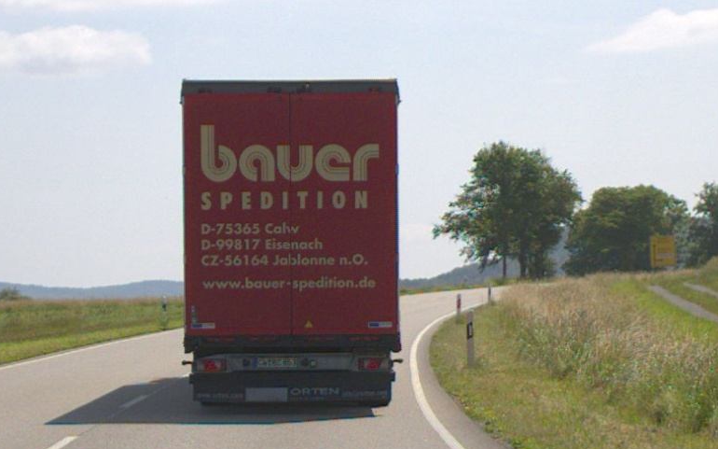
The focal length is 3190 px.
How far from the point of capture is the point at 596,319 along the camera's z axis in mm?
50798

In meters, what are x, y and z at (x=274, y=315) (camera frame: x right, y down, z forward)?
(-0.97, 1.04, 36.86)

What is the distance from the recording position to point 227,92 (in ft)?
121

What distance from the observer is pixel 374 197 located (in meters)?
36.9

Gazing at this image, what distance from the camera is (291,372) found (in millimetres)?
37010

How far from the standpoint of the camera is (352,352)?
37.0 meters

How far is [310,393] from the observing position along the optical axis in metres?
36.9

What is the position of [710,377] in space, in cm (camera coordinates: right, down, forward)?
(407, 176, 3708)

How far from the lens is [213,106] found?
121 ft

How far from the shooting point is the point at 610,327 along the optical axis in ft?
166

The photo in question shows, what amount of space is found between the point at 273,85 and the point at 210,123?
86cm

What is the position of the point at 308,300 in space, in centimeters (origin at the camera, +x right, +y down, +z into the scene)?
(-58, 87, 3693)

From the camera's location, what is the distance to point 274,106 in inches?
1452

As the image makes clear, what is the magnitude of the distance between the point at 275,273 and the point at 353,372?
1478 millimetres

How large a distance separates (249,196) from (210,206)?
1.61 feet

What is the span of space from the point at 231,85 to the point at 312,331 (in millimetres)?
2970
